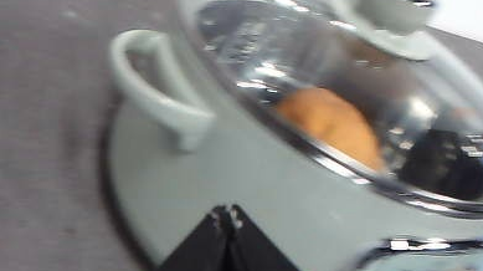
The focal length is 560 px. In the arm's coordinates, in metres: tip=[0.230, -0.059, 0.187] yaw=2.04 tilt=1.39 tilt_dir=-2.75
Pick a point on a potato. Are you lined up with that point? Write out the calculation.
Potato: at (329, 126)
Where the gripper would land, going straight down: below the picture
Offset right in the picture ≈ 0.099 m
Offset up in the picture ≈ 0.195 m
Picture right, in the arm's axes = (cos(yaw), sin(yaw)) = (cos(2.04), sin(2.04)) = (-0.452, 0.892)
Picture up, in the arm's axes = (-sin(yaw), cos(yaw)) = (-0.892, -0.452)
Move = offset right × picture right + offset up × picture up = 0.099 × (-0.452, 0.892) + 0.195 × (-0.892, -0.452) = (-0.219, 0.000) m
Target = tip + move = (0.230, -0.059) + (-0.219, 0.000) = (0.011, -0.059) m
Distance to move = √((-0.219)² + 0.000²) = 0.219 m
Lined up (within 0.02 m)? 0.219 ≥ 0.02, so no
